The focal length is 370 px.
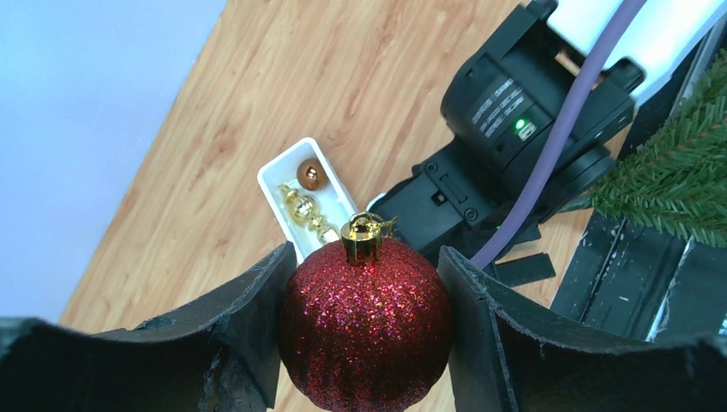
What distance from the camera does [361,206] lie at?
1.758 ft

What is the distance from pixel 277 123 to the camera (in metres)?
0.607

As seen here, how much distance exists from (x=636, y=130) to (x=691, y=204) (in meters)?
0.170

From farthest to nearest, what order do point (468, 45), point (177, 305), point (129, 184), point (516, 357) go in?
point (129, 184)
point (177, 305)
point (468, 45)
point (516, 357)

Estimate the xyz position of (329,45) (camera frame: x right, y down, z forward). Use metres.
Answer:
(-0.067, -0.269, 0.607)

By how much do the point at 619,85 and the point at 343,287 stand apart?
13.9 cm

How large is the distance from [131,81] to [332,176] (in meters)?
0.400

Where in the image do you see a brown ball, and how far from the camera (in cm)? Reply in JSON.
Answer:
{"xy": [311, 174], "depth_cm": 52.2}

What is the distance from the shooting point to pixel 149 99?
2.115ft

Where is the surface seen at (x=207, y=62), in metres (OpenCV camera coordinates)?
(-0.299, -0.271, 0.678)

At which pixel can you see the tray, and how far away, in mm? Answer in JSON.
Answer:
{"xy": [276, 182], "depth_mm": 541}

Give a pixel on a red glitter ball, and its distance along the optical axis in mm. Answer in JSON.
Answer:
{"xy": [367, 324], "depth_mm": 98}

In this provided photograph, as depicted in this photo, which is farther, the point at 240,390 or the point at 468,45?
the point at 468,45

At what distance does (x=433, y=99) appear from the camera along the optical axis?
1.761 feet

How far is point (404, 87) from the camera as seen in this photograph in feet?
1.817

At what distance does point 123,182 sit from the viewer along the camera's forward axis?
0.663 metres

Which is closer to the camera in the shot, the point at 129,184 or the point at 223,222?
the point at 223,222

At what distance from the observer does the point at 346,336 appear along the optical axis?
9.7 cm

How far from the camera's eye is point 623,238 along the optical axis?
0.436m

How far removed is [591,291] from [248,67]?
62.6 centimetres
